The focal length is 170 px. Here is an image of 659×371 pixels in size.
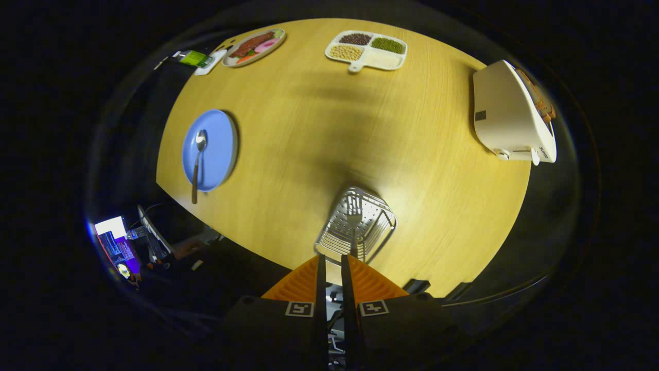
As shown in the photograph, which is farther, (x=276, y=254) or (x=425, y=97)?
(x=276, y=254)

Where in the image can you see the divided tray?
[366, 50]

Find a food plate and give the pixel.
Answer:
[254, 47]

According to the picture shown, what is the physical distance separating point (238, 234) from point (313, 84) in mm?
416

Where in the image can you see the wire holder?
(356, 226)

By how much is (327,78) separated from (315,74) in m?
0.030

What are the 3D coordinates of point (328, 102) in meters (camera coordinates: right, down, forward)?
(-0.010, -0.184, 0.263)

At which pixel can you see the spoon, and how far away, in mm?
[197, 162], 322 mm

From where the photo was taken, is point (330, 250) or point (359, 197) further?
point (330, 250)

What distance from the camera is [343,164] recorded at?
0.920ft

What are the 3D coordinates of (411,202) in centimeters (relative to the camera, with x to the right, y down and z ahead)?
(13.4, 2.1, 26.9)

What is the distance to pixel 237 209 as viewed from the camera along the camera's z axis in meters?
0.340

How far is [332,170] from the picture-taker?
0.286m

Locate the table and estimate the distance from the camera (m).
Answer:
(319, 129), 0.277 m

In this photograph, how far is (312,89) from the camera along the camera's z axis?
26.3 cm

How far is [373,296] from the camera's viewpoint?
0.253 ft

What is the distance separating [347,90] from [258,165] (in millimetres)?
239

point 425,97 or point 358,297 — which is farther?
point 425,97

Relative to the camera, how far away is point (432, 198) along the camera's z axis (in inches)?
10.21

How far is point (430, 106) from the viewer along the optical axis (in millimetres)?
226

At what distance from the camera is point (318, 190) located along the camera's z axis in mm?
298

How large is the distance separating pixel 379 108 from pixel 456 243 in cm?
33.6

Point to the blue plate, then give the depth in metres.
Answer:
[221, 149], 0.312 metres
